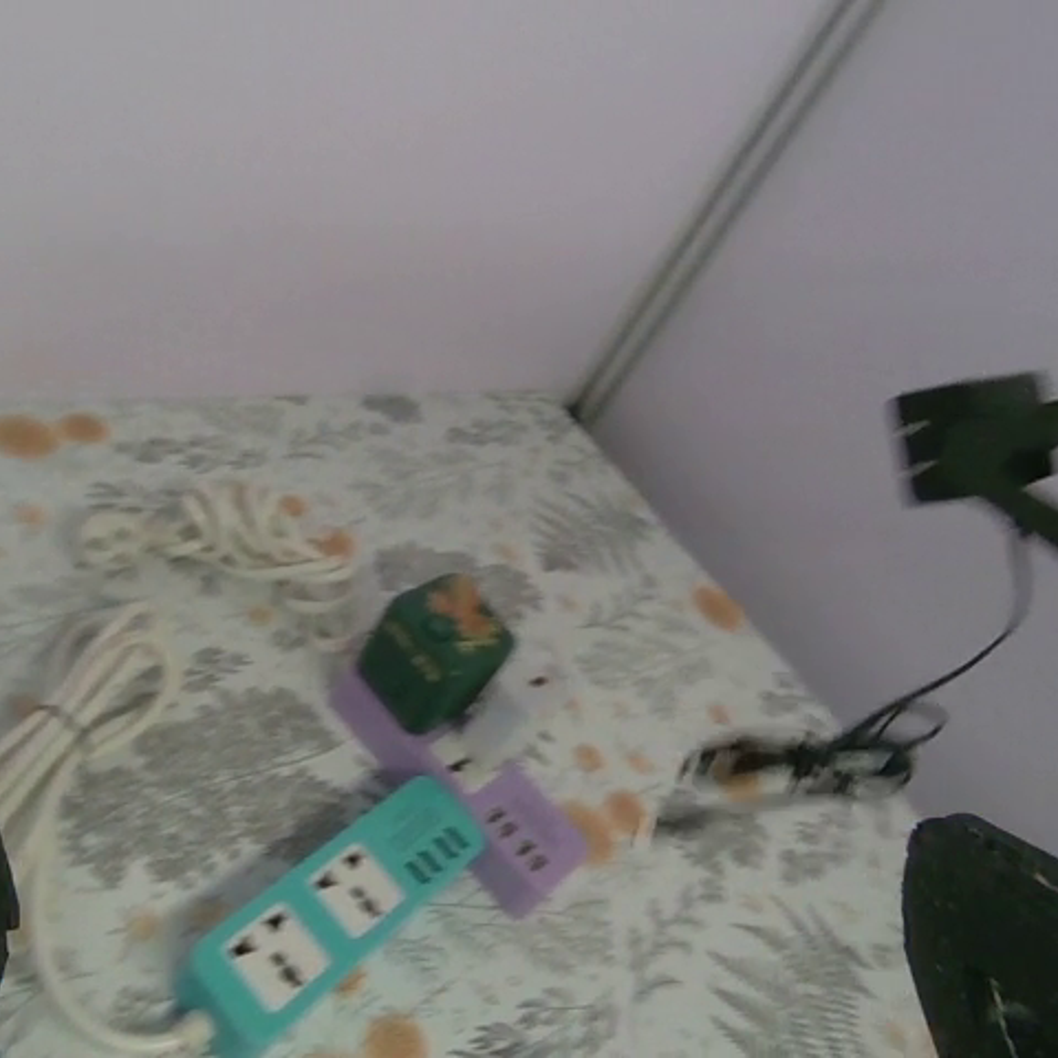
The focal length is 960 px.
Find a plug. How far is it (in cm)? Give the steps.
Location: (287, 946)
Edges: (292, 871), (362, 959)
Span in the image = sqrt((362 - 292)**2 + (959 - 871)**2) = 112 px
Physical span ~ 4.8 cm
Depth = focal length * physical span / span in the image = 960 * 4.8 / 112 = 41.1 cm
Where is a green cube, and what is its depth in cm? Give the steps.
Location: (437, 649)
Edges: (378, 698), (489, 607)
Span in the image = sqrt((489 - 378)**2 + (698 - 607)**2) = 144 px
Physical span ~ 7.5 cm
Depth = focal length * physical span / span in the image = 960 * 7.5 / 144 = 50.0 cm
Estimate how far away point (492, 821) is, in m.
0.489
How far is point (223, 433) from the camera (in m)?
0.666
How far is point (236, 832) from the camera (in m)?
0.457
